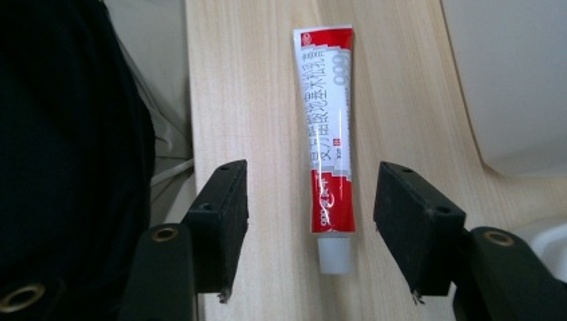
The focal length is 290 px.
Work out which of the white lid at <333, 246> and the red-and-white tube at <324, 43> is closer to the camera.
the white lid
